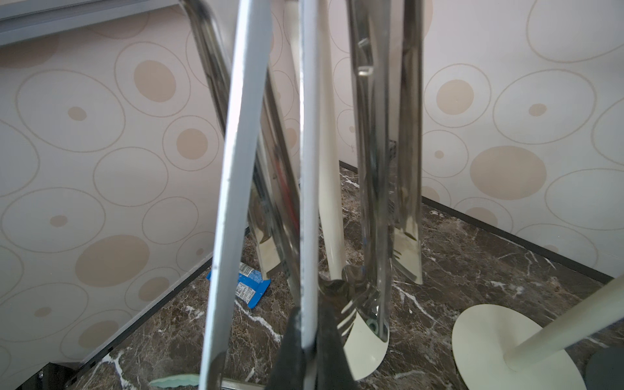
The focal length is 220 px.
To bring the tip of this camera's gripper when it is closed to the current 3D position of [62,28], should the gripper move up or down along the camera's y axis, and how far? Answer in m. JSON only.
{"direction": "up", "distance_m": 0.231}

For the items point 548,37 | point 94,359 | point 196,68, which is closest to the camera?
point 548,37

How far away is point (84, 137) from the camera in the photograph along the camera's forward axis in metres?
0.32

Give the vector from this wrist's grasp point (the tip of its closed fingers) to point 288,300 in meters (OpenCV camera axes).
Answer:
(-0.042, 0.132, 0.305)

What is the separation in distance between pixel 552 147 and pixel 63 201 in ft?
2.45

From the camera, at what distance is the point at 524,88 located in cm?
31.6

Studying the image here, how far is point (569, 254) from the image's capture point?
1.262 ft

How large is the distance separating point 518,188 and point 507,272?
0.14 meters

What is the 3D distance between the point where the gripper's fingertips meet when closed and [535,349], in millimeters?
313

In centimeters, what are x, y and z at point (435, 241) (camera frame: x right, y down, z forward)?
(24.5, 8.9, 43.0)

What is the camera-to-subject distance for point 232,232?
0.233 ft

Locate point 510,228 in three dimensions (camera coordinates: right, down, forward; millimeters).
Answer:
(398, 66, 434)

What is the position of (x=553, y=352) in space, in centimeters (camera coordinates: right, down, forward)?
(25.9, 15.9, 23.2)

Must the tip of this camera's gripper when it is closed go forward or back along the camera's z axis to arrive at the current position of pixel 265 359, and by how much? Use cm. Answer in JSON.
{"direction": "forward", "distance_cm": 24.7}

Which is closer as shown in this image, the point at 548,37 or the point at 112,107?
the point at 548,37

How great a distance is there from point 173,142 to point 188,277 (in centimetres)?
30.4

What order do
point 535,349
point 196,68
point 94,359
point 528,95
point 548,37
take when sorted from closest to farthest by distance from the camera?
1. point 535,349
2. point 548,37
3. point 528,95
4. point 196,68
5. point 94,359

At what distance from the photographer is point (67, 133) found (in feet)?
1.01

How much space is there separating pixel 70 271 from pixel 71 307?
0.238ft

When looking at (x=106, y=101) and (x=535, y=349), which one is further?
(x=106, y=101)

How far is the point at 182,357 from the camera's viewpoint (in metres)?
0.36

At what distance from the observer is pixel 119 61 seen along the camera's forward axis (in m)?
0.32

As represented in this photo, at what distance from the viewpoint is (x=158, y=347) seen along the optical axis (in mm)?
382

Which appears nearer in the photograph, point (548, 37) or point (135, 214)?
point (548, 37)

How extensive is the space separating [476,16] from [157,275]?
71.9 cm

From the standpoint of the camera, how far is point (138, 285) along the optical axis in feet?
1.51

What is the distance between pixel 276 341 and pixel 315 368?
341mm
